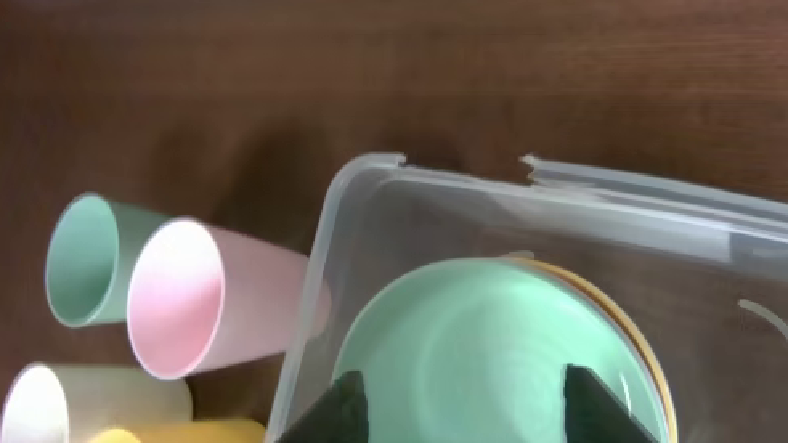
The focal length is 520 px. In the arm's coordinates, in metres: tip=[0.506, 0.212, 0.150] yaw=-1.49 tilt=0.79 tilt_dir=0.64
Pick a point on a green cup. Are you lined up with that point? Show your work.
Green cup: pixel (101, 230)
Going straight down, the gripper lands at: (621, 354)
Error right in the image ~ -0.300 m
Error up in the image ~ 0.067 m
Image right, in the arm's axes = (cos(yaw), sin(yaw)) = (cos(-1.49), sin(-1.49)) = (0.081, -0.997)
Image up, in the arm's axes = (-sin(yaw), cos(yaw)) = (0.997, 0.081)
Move = error right * image right + error up * image up = -0.300 * (0.081, -0.997) + 0.067 * (0.997, 0.081) = (0.042, 0.305) m
Goal = tip + move = (0.506, 0.212) + (0.042, 0.305) = (0.548, 0.517) m
Length of the move = sqrt(0.042**2 + 0.305**2) = 0.308 m
Lined up (within 0.02 m)? 0.308 >= 0.02, so no
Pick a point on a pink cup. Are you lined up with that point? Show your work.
Pink cup: pixel (241, 296)
Going straight down, the gripper lands at: (621, 354)
Error right in the image ~ -0.165 m
Error up in the image ~ 0.024 m
Image right, in the arm's axes = (cos(yaw), sin(yaw)) = (cos(-1.49), sin(-1.49)) = (0.081, -0.997)
Image up, in the arm's axes = (-sin(yaw), cos(yaw)) = (0.997, 0.081)
Move = error right * image right + error up * image up = -0.165 * (0.081, -0.997) + 0.024 * (0.997, 0.081) = (0.011, 0.166) m
Goal = tip + move = (0.506, 0.212) + (0.011, 0.166) = (0.517, 0.378) m
Length of the move = sqrt(0.011**2 + 0.166**2) = 0.166 m
Lined up (within 0.02 m)? 0.166 >= 0.02, so no
